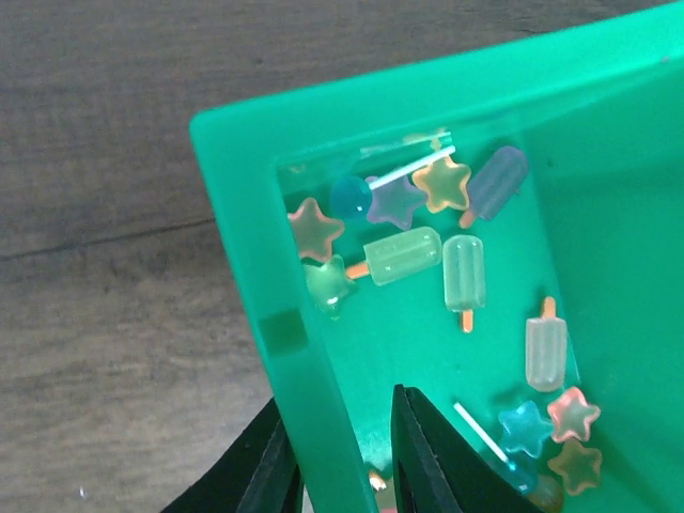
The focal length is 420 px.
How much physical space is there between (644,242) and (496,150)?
0.057 meters

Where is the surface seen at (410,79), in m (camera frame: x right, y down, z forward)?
(0.011, -0.030, 0.069)

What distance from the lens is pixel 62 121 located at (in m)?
0.124

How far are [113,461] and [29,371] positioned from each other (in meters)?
0.039

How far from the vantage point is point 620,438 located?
0.515 feet

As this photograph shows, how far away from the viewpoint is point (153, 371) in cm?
13.5

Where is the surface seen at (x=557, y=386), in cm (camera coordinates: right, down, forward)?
(8.2, 4.9, 16.2)

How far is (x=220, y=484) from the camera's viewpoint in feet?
0.181

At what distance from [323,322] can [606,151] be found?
0.103 metres

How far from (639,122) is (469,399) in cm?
10.5

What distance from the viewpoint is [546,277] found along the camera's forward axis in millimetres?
159

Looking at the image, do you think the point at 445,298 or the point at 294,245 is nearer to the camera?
the point at 294,245

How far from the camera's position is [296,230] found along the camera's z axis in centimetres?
13.4

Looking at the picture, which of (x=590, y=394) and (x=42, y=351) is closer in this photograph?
(x=42, y=351)

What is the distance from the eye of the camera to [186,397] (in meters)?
0.138

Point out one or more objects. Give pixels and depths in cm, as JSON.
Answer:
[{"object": "green bin", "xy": [246, 246], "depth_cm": 6.4}, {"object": "desk", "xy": [106, 320], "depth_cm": 13.1}]

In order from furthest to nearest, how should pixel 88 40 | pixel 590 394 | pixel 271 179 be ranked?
pixel 590 394 > pixel 88 40 > pixel 271 179

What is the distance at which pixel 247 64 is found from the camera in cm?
13.5
